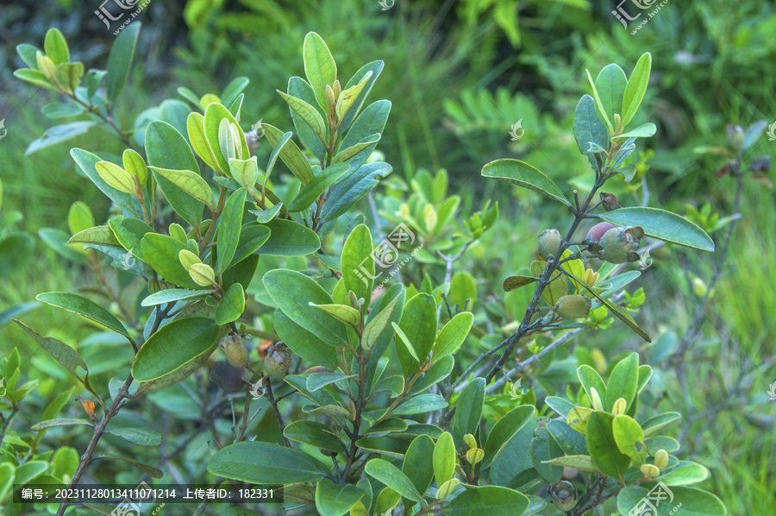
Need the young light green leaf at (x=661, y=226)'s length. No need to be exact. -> approximately 5 cm
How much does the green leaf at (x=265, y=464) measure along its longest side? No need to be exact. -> approximately 5 cm
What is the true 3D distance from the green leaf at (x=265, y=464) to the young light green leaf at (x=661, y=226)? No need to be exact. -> approximately 19 cm
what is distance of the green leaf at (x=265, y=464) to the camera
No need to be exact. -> approximately 34 cm
